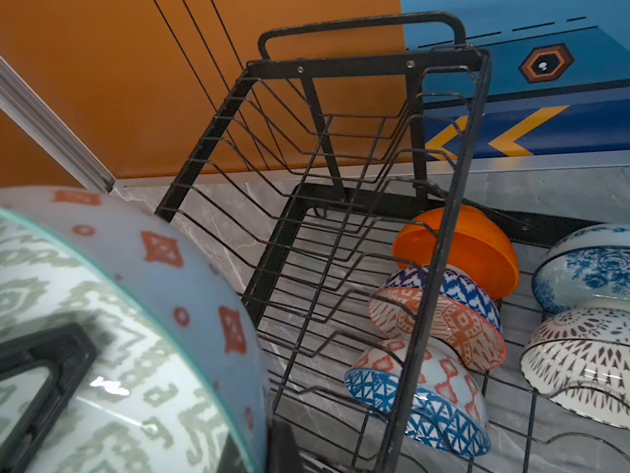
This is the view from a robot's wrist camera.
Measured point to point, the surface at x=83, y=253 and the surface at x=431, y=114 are 51.7 centimetres apart.
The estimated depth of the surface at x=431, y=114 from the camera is 52.3 centimetres.
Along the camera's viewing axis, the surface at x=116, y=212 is 7.7 centimetres out.
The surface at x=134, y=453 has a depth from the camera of 13.4 centimetres.
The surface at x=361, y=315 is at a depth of 46.3 centimetres.
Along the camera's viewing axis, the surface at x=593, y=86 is 46.3 centimetres out.
